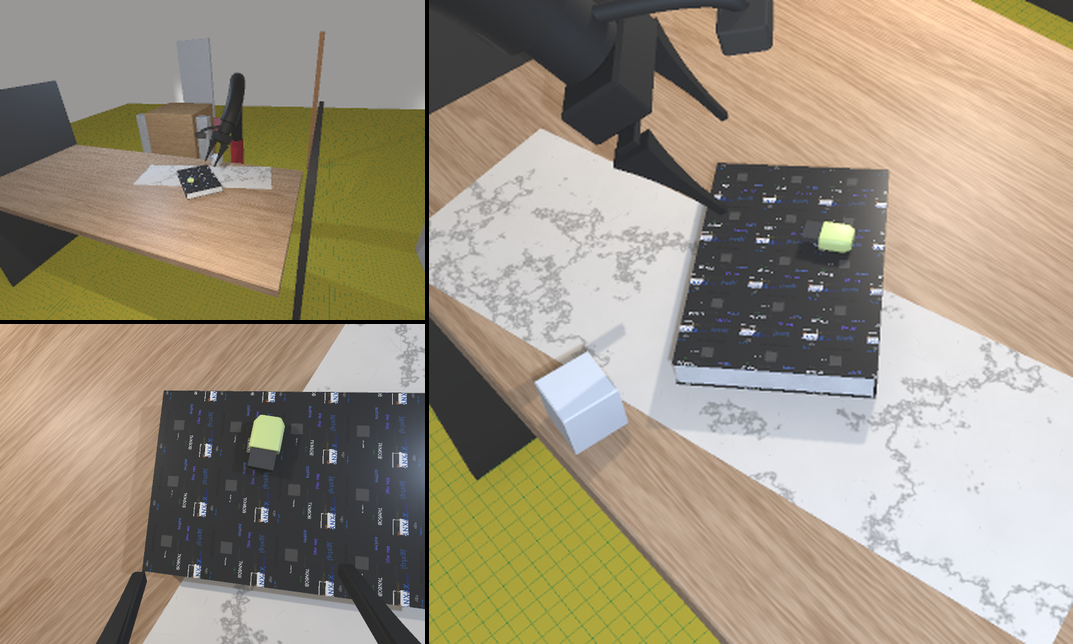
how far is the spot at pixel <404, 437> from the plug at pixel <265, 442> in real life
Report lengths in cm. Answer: The direct distance between the plug at pixel <265, 442> and the spot at pixel <404, 437> works out to 11.2 cm.
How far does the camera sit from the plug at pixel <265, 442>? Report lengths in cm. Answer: From the viewpoint of this photo, the plug at pixel <265, 442> is 19.9 cm away.
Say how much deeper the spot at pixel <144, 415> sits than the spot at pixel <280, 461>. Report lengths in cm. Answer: Depth-wise, the spot at pixel <144, 415> exceeds the spot at pixel <280, 461> by 5.7 cm.
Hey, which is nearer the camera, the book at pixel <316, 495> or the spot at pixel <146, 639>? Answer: Looking at the book at pixel <316, 495> and the spot at pixel <146, 639>, what sits nearer the lens is the book at pixel <316, 495>.
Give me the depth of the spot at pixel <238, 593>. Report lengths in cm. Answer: In this image, the depth of the spot at pixel <238, 593> is roughly 23.0 cm.
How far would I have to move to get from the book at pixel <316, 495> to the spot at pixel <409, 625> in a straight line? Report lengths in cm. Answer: Measured point to point, the book at pixel <316, 495> and the spot at pixel <409, 625> are 13.4 cm apart.
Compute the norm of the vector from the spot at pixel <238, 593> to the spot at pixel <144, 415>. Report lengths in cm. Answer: The distance separating the spot at pixel <238, 593> and the spot at pixel <144, 415> is roughly 20.7 cm.
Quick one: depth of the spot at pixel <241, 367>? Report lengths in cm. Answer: From the lens, the spot at pixel <241, 367> is about 25.6 cm away.
